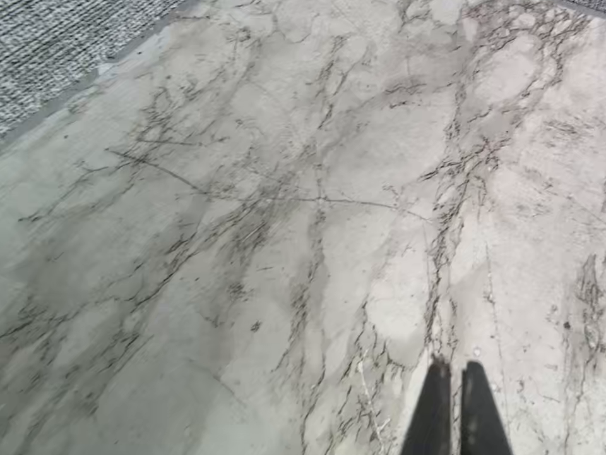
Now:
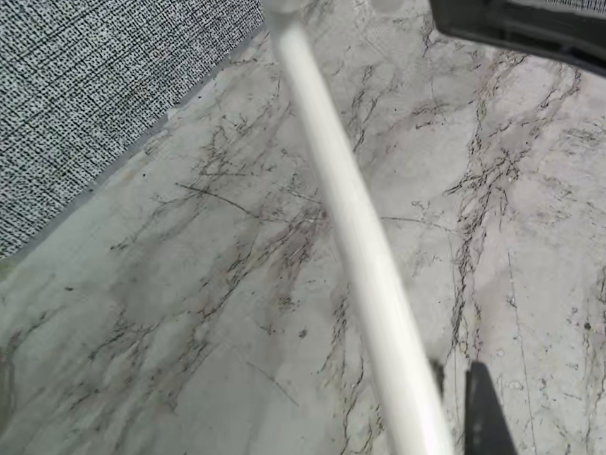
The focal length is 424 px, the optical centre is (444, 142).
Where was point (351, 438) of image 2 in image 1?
[310, 445]
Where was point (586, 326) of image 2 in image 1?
[565, 325]
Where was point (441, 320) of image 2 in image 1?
[413, 315]
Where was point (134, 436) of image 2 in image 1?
[40, 446]
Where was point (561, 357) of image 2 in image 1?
[540, 358]
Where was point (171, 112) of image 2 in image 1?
[103, 67]
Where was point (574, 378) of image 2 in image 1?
[553, 380]
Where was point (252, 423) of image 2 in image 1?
[191, 429]
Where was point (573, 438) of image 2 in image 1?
[551, 443]
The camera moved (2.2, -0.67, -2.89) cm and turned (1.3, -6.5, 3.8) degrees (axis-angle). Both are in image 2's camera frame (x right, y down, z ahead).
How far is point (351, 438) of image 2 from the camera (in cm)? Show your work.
Match in image 1: (310, 445)
Lens distortion: small, but non-square pixels can throw off triangulation
Depth ≈ 28.4 cm
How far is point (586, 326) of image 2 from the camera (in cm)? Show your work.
Match in image 1: (565, 325)
Lens distortion: small, but non-square pixels can throw off triangulation
Depth ≈ 31.8 cm
